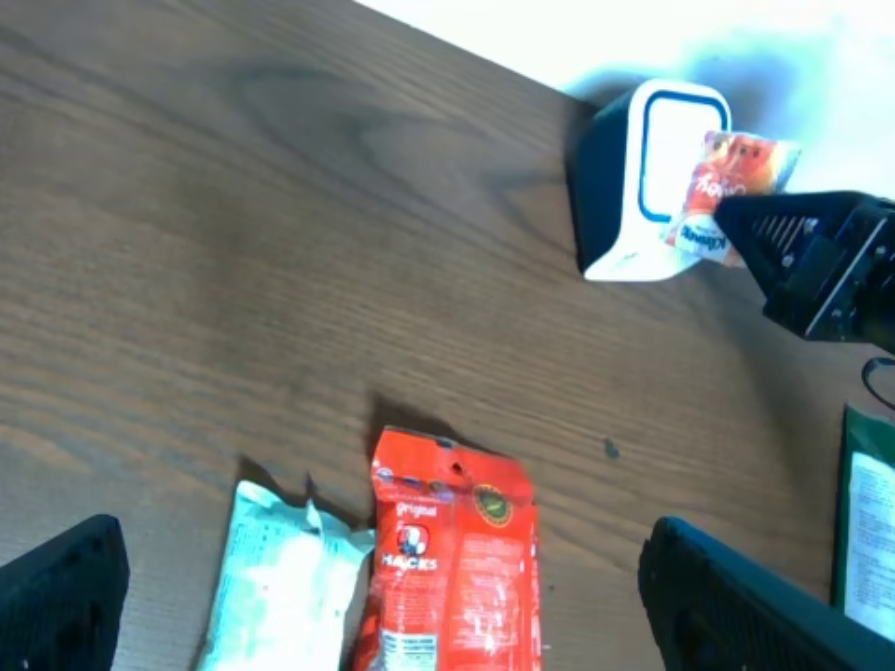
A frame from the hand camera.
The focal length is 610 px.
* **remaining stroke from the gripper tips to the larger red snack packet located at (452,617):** 0.160 m
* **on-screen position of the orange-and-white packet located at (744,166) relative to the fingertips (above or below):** above
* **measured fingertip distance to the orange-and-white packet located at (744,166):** 0.356 m
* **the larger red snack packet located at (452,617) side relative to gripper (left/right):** right
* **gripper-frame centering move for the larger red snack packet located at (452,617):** 0.041 m right; 0.214 m down
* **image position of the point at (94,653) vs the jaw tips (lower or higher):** lower
